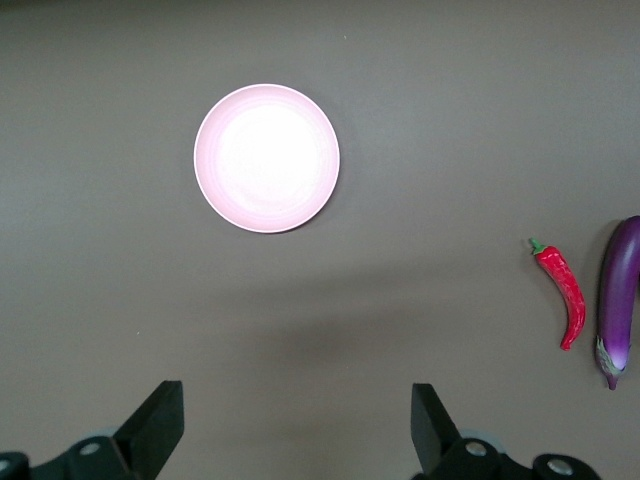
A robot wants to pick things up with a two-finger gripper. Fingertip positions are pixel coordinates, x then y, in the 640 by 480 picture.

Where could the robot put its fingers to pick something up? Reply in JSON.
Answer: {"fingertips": [[552, 296], [581, 283]]}

